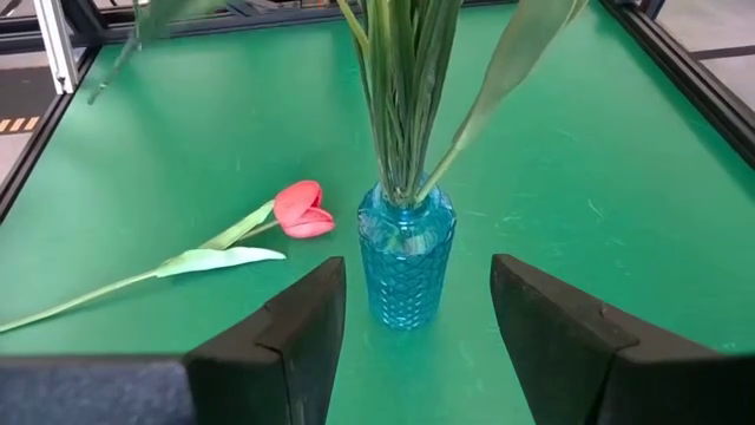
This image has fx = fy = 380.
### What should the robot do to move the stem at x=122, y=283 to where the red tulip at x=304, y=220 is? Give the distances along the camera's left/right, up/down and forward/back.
Right by 0.155 m, up by 0.054 m and forward by 0.000 m.

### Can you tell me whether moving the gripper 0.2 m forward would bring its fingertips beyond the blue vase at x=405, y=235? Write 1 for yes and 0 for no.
1

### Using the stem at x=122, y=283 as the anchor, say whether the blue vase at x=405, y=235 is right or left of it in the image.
Right.

